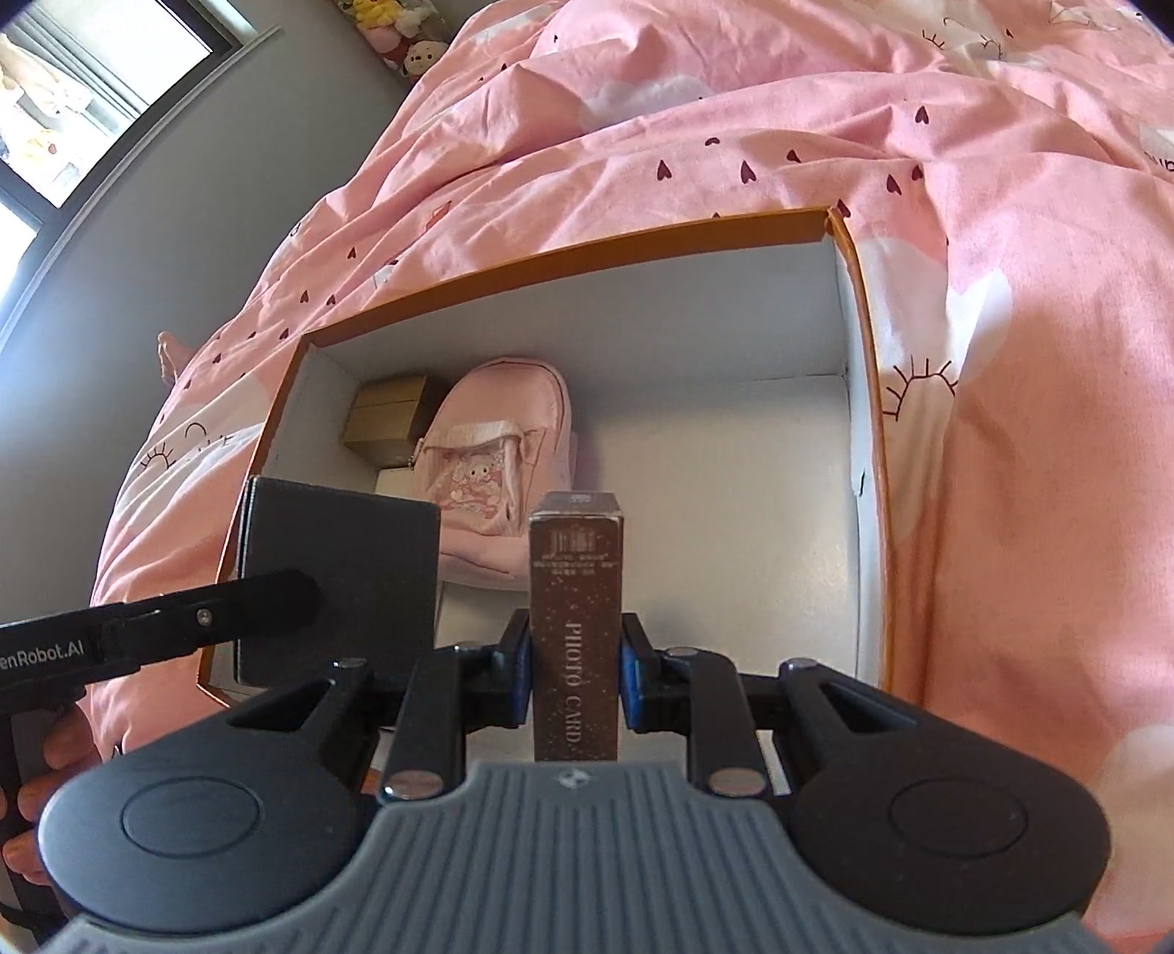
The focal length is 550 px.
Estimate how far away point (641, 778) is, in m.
0.055
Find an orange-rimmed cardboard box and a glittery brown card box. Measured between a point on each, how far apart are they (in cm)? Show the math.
Orange-rimmed cardboard box: pixel (588, 254), depth ≈ 21.8 cm
Glittery brown card box: pixel (578, 624), depth ≈ 11.7 cm
Difference across the image ≈ 13.0 cm
Depth difference = 21.8 − 11.7 = 10.1 cm
Distance = √(difference across the image² + depth difference²) = √(13.0² + 10.1²) = 16.5 cm
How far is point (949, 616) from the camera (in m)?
0.165
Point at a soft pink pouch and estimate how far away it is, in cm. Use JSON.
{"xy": [507, 441], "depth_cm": 26.4}
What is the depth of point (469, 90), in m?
0.616
